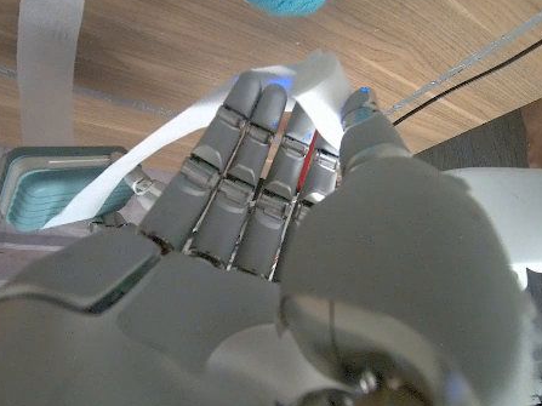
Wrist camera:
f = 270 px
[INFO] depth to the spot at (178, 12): 31 centimetres
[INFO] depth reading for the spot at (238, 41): 36 centimetres
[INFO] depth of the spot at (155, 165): 68 centimetres
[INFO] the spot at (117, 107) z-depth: 46 centimetres
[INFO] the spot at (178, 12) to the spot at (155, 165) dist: 43 centimetres
